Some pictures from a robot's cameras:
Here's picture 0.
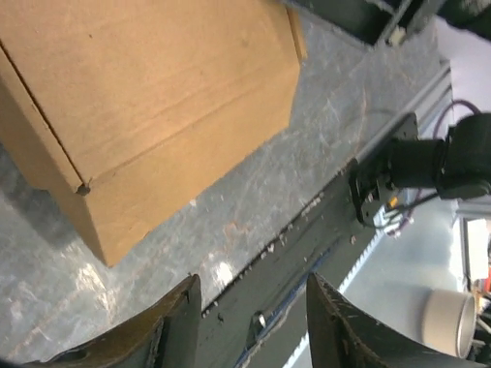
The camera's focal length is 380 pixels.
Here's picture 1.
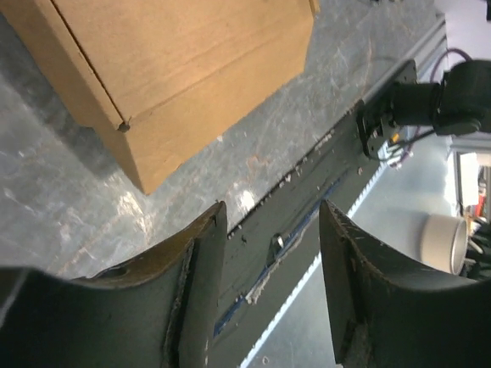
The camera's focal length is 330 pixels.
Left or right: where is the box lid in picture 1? left
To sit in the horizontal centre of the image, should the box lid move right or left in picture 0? right
